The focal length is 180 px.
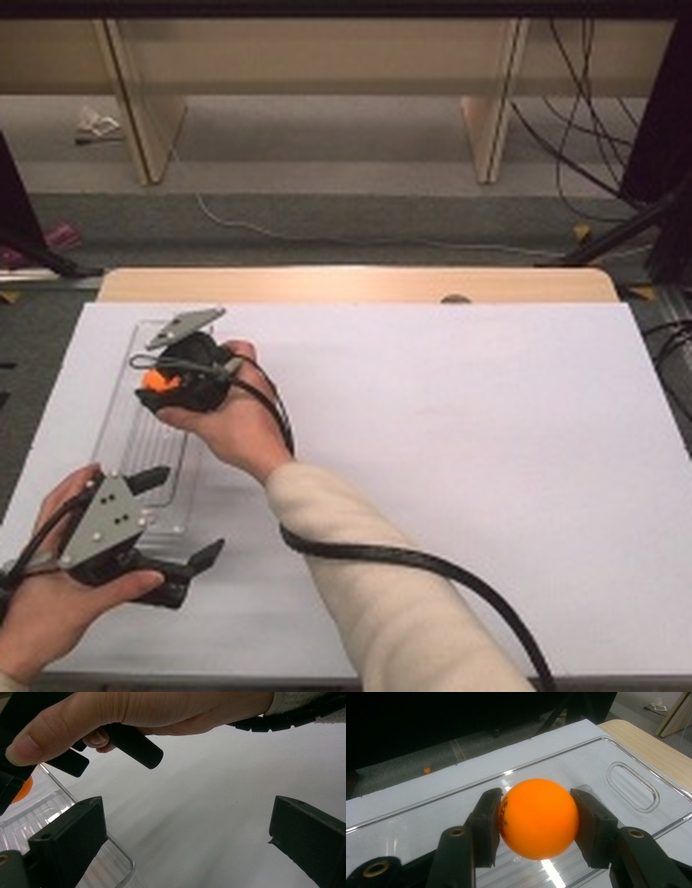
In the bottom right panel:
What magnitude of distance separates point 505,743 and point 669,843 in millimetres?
1238

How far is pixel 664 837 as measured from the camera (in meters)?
0.19

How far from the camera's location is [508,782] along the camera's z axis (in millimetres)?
236

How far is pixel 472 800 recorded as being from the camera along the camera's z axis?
0.719 feet

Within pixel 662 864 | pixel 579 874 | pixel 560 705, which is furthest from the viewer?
pixel 560 705

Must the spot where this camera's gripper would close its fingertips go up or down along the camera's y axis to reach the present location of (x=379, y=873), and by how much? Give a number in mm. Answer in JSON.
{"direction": "down", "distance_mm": 18}

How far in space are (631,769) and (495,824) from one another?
15.1 centimetres

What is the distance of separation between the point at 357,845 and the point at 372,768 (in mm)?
1318

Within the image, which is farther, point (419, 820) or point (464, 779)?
point (464, 779)

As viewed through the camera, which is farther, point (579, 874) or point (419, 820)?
point (419, 820)

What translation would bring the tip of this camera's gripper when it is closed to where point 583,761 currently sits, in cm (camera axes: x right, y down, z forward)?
(6.4, -3.8, 8.4)

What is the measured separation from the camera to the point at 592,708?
1240 mm

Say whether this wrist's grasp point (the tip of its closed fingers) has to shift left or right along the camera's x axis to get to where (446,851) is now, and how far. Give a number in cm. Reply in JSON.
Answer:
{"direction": "left", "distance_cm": 3.2}

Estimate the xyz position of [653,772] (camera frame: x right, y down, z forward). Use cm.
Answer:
(11.6, -1.5, 15.1)

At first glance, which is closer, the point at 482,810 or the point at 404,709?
the point at 482,810

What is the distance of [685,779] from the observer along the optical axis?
266 mm

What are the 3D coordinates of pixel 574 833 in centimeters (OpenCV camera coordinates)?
(2.6, 2.0, 8.3)

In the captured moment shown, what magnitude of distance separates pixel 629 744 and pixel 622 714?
1.64 meters

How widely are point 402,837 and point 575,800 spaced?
190 mm

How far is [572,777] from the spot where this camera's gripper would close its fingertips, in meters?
0.14

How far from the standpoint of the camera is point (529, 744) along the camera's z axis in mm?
288

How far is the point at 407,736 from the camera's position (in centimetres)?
98.5

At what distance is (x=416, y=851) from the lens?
18.0 cm

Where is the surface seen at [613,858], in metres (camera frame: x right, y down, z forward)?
(0.037, 0.026, 0.068)

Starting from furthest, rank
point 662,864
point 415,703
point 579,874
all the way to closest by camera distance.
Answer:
point 415,703, point 579,874, point 662,864

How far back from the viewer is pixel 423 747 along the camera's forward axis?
1.08 metres

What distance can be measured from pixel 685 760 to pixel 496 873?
0.35 meters
